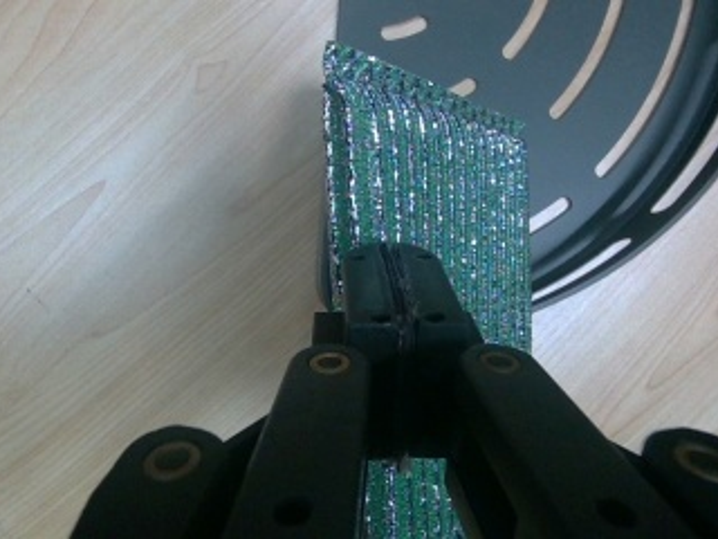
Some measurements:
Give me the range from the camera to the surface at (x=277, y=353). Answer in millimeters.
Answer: 247
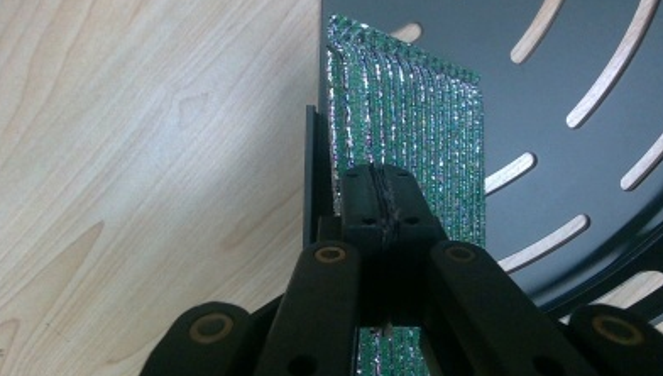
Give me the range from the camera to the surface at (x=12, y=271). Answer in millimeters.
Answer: 193
